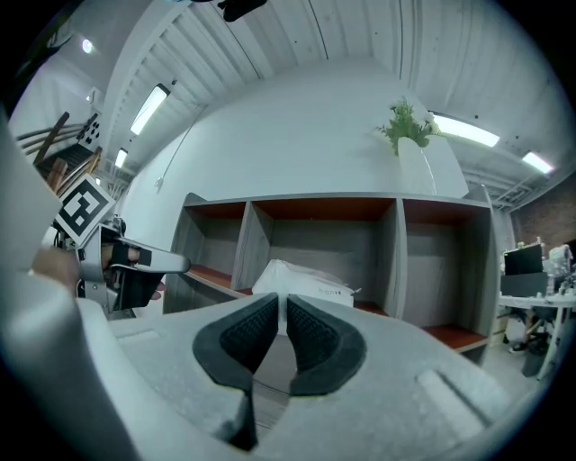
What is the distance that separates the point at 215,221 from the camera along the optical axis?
51.0 centimetres

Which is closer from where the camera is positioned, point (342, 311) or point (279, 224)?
point (342, 311)

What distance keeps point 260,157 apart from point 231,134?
38.1cm

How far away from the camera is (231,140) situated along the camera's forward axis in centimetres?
67.0

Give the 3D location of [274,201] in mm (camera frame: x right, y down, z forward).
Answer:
(-27, -59, 288)

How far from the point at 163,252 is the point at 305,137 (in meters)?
0.571

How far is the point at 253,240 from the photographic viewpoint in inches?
12.67

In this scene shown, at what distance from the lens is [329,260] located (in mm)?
336

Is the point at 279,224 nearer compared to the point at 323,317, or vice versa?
the point at 323,317

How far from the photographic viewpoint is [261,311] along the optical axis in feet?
0.273

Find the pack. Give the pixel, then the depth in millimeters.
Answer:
(301, 280), 112 millimeters

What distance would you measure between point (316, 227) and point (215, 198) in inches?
18.19

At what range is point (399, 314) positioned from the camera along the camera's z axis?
151 millimetres

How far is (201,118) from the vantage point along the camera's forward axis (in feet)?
3.661

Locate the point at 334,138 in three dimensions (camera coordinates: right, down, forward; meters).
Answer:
(0.173, -0.334, 0.433)

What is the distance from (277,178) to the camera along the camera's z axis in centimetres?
46.3

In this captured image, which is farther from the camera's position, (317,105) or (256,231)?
(317,105)

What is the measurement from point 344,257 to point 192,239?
519mm
